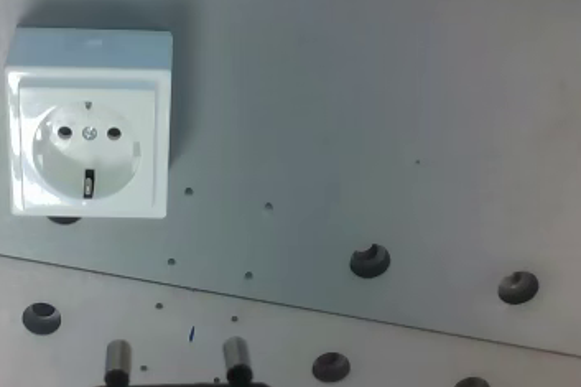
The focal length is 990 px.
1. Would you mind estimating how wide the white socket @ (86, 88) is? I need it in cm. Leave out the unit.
5.7
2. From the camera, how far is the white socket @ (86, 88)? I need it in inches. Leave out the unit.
13.7
